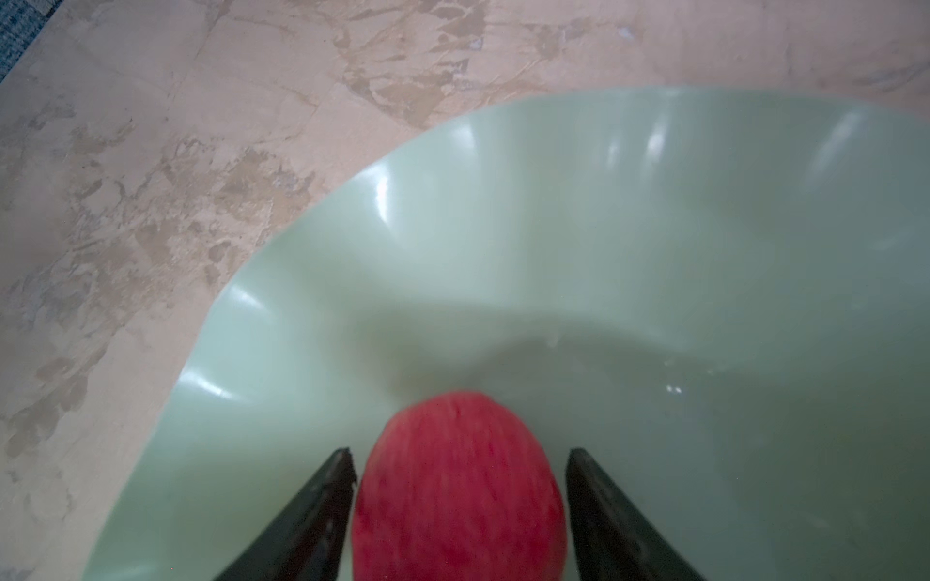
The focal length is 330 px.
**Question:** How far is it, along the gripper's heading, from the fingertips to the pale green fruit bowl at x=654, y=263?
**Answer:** 1.1in

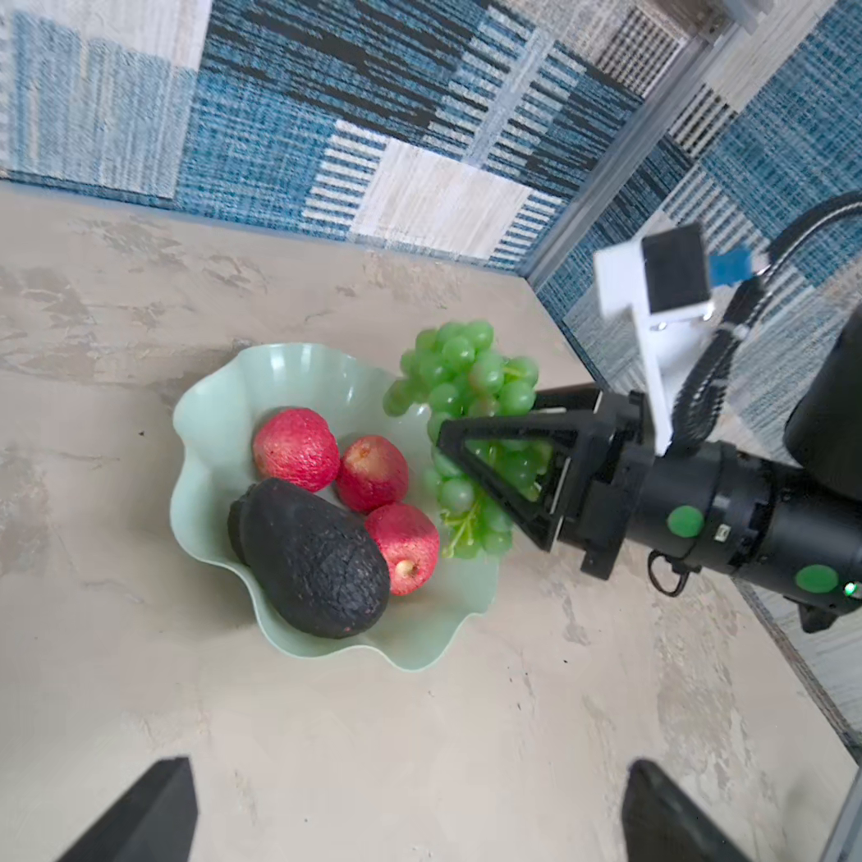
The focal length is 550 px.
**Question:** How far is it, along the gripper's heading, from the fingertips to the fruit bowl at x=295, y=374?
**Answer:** 13.0in

